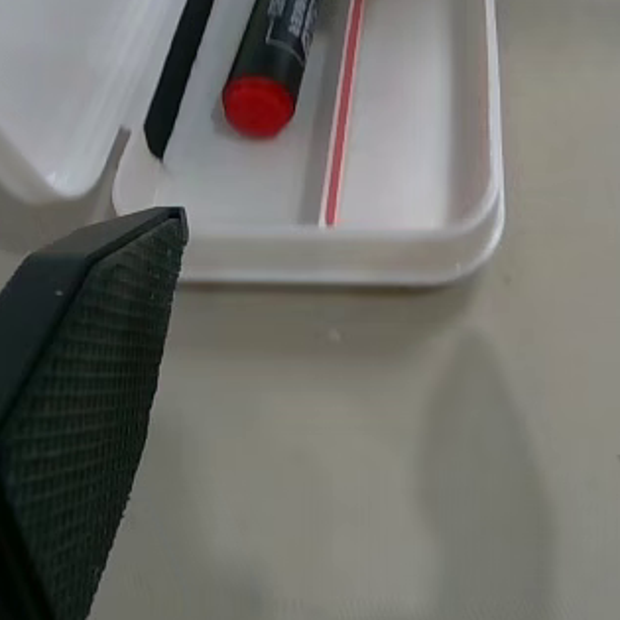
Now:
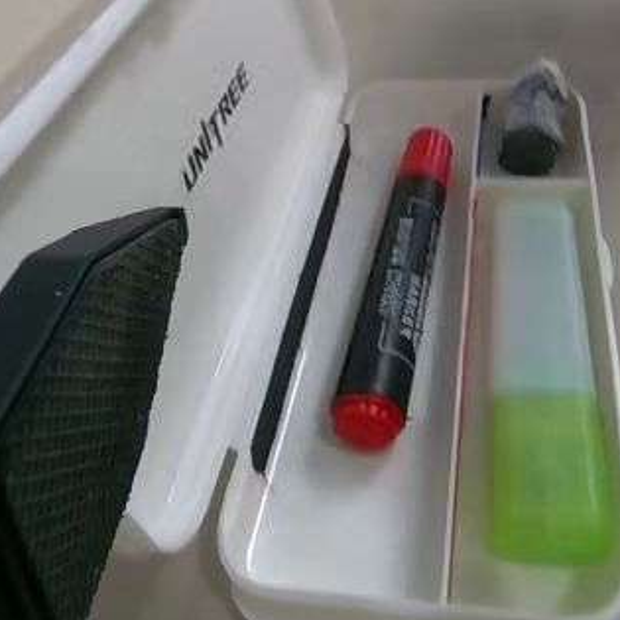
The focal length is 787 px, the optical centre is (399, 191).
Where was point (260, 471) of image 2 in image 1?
[158, 156]
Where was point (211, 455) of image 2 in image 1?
[104, 134]
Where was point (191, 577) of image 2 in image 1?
hidden
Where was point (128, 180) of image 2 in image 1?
out of view
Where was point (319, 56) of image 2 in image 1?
out of view
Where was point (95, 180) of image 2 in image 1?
out of view
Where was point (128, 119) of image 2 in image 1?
out of view
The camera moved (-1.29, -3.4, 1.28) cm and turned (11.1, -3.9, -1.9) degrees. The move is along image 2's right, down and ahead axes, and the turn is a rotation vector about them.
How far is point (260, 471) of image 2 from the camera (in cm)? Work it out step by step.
In image 1: (158, 156)
Lens distortion: small
Corrected for the turn = (158, 156) rotated by (-11.1, 3.9, 1.9) degrees = (212, 302)
Parallax in y = 302 - 471 = -169 px
Pixels from centre = 302 - 191 = 111 px
Depth = (focal length × move down - pixels from centre × move ahead) / parallax = (787 × (-3.4) - 111 × 1.28) / (-169) = (-2675.8 - 142.08) / (-169) = -2817.88 / (-169) = 16.7 cm
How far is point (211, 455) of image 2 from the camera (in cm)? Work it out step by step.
In image 1: (104, 134)
Lens distortion: small
Corrected for the turn = (104, 134) rotated by (-11.1, 3.9, 1.9) degrees = (162, 278)
Parallax in y = 278 - 455 = -177 px
Pixels from centre = 278 - 191 = 87 px
Depth = (focal length × move down - pixels from centre × move ahead) / parallax = (787 × (-3.4) - 87 × 1.28) / (-177) = (-2675.8 - 111.36) / (-177) = -2787.16 / (-177) = 15.7 cm
